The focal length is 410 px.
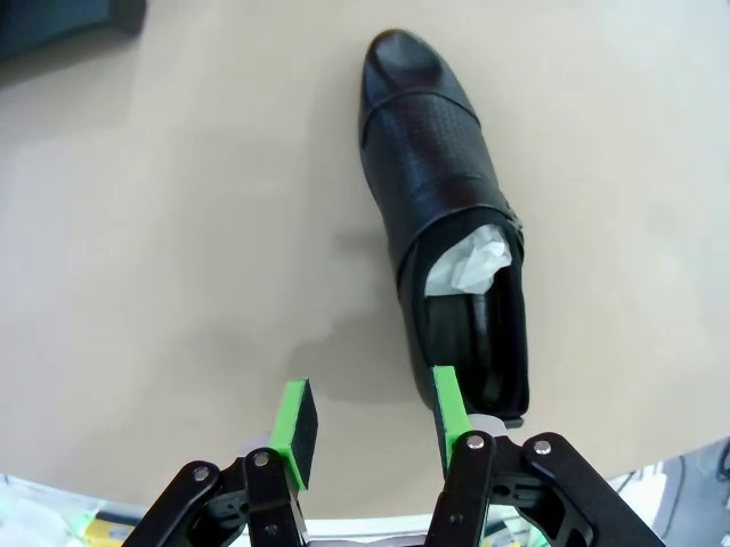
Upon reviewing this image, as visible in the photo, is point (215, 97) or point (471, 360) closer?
point (471, 360)

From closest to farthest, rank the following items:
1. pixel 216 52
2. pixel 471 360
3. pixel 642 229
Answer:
pixel 471 360 → pixel 216 52 → pixel 642 229

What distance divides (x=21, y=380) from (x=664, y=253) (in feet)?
1.966

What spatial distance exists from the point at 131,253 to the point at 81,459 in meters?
0.194

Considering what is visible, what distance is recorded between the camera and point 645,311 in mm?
314

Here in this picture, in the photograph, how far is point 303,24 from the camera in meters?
0.282

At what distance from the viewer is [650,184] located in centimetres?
30.9

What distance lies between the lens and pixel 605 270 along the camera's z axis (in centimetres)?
30.8

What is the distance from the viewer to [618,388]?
1.034ft

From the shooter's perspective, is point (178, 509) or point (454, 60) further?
point (454, 60)

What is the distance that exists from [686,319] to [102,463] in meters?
0.555

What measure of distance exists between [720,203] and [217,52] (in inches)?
19.82

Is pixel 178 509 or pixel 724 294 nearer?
pixel 178 509

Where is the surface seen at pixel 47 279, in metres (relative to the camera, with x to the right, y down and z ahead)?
(-0.266, 0.000, 0.272)

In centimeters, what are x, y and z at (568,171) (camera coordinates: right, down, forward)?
(16.4, -8.8, 30.2)

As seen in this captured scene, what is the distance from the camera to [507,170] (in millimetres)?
298

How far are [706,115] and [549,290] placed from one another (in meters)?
0.293

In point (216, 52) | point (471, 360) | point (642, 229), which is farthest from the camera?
point (642, 229)

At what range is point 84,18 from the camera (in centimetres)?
20.8

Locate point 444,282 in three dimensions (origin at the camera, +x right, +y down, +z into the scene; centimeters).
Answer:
(4.0, 0.1, 21.4)

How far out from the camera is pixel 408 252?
0.709 feet

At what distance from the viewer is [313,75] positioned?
0.933 feet

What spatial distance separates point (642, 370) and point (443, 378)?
296 millimetres
